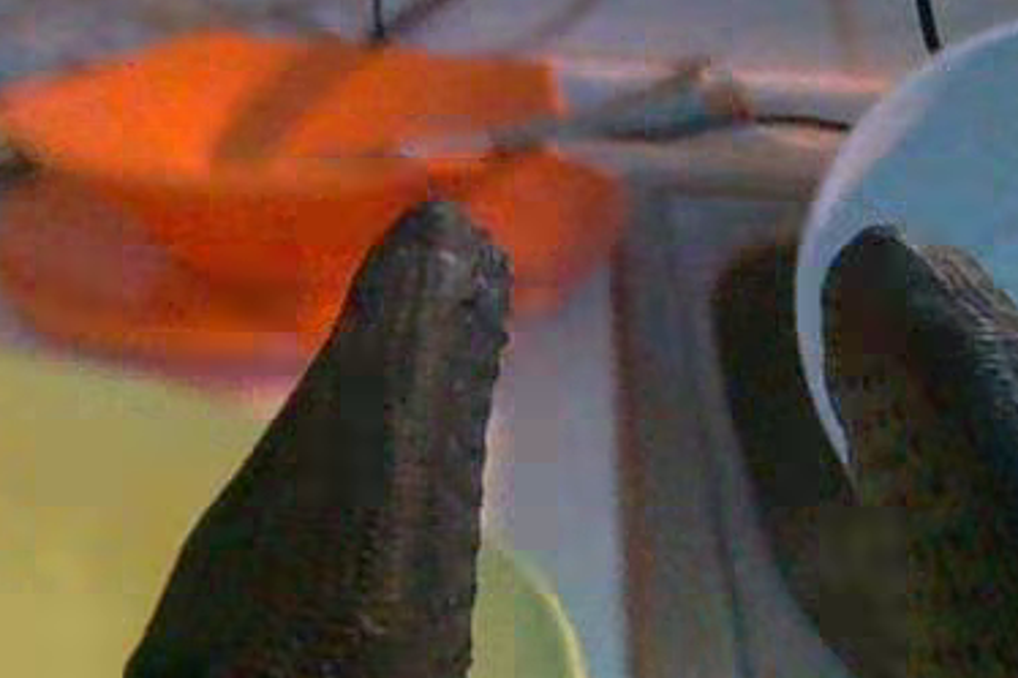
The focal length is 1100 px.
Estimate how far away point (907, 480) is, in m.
0.08
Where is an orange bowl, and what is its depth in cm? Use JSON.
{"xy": [314, 132], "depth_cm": 45.3}
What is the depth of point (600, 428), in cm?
31.8
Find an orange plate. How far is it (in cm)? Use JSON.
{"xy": [88, 281], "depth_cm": 35.5}
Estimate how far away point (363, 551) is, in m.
0.06
